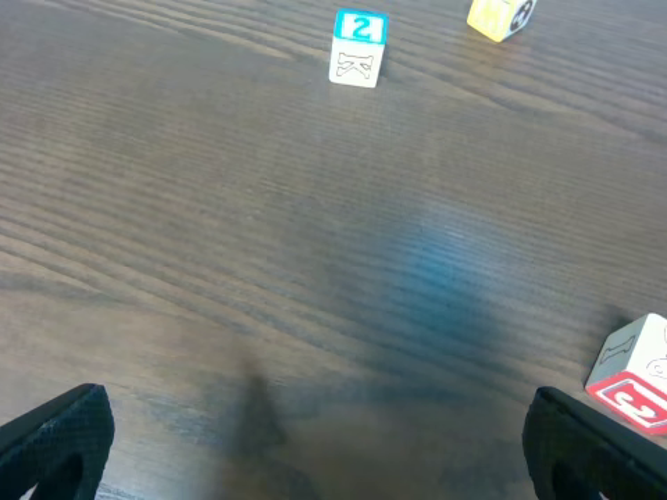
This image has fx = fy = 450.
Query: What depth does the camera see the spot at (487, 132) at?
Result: approximately 26.8 centimetres
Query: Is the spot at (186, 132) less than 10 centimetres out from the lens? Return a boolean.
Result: false
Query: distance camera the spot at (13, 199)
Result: approximately 21.4 centimetres
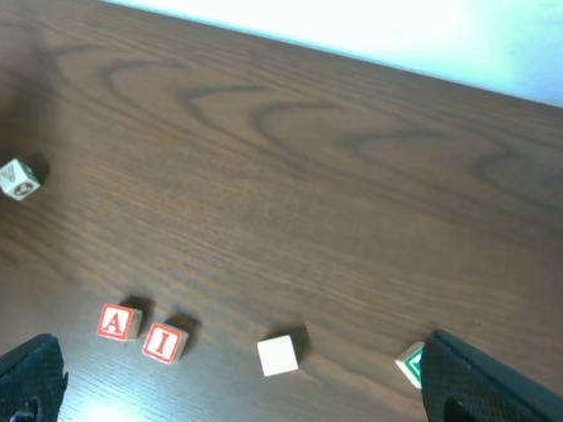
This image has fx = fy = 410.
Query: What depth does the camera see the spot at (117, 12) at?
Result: approximately 51.9 centimetres
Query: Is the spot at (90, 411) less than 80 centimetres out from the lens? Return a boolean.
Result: true
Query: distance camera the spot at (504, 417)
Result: approximately 6.8 centimetres
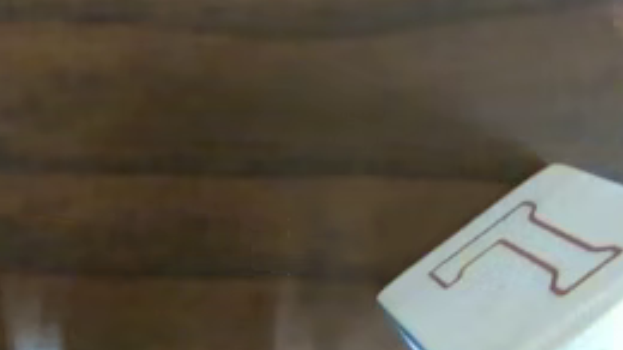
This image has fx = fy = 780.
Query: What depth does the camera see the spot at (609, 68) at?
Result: approximately 11.2 centimetres
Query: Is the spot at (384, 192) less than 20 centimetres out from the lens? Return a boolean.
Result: true
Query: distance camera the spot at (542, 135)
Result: approximately 11.1 centimetres
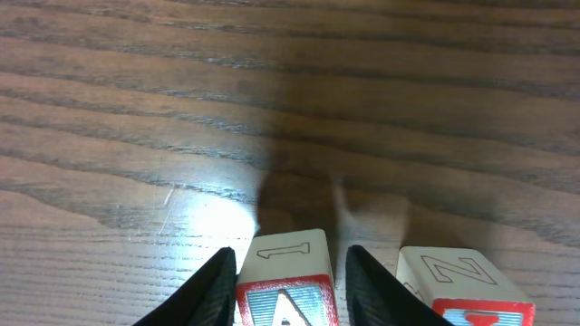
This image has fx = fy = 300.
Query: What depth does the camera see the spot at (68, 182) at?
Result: approximately 11.8 centimetres
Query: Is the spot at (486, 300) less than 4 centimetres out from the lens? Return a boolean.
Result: false
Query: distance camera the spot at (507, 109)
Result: approximately 10.2 centimetres
